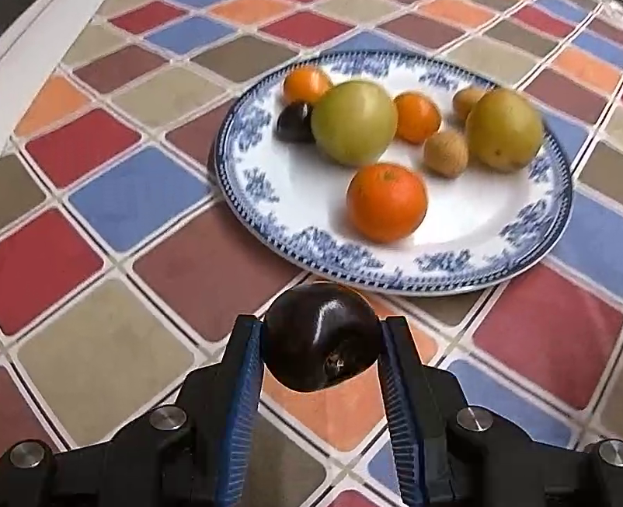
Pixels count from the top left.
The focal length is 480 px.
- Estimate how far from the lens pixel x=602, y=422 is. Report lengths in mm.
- ~182 millimeters
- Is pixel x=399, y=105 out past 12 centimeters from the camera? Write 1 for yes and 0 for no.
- 1
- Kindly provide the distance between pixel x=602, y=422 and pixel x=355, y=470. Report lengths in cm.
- ~12 centimeters
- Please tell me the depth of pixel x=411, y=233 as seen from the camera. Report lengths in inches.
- ~10 inches
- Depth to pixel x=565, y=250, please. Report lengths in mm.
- ~245 millimeters
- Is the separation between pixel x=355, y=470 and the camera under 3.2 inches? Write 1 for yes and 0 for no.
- 0
